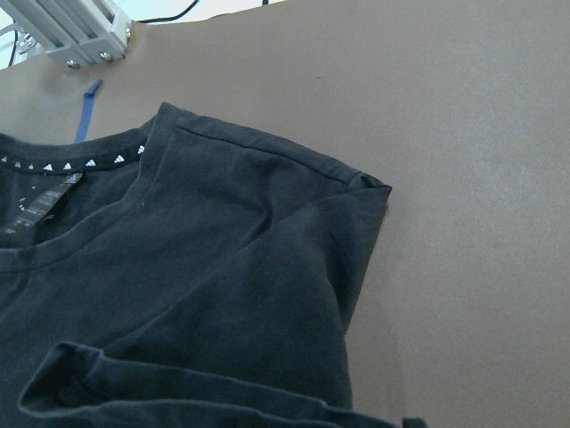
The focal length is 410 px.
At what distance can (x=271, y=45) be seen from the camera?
0.29 meters

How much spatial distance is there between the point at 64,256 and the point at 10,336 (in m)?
0.06

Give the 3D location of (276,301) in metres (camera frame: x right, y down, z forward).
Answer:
(-0.004, 0.042, 0.192)

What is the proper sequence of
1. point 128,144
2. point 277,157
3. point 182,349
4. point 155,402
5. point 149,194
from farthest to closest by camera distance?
point 128,144 → point 149,194 → point 277,157 → point 182,349 → point 155,402

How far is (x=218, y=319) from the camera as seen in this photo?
201mm

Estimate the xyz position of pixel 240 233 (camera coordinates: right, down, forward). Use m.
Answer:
(-0.026, 0.012, 0.233)

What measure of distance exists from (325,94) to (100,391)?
0.21 m

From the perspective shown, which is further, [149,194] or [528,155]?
[149,194]

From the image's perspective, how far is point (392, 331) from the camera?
0.617 ft

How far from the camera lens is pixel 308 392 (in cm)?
17.1

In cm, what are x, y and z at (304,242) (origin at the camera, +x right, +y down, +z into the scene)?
(0.9, 1.5, 19.8)

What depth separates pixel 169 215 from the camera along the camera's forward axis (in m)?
0.25

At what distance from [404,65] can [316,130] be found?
65 millimetres

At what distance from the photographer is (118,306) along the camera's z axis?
0.23 m

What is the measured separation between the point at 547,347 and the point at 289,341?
0.346 feet

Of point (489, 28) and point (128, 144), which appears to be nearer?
point (489, 28)

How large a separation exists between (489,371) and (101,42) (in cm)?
32.9

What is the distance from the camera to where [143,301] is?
0.23 meters

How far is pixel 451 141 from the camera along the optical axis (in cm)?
21.7

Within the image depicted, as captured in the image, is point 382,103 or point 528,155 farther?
point 382,103

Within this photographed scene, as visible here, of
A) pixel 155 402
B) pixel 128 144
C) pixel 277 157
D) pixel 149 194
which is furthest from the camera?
pixel 128 144

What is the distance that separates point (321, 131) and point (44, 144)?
0.23 metres

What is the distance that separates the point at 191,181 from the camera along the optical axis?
9.93 inches
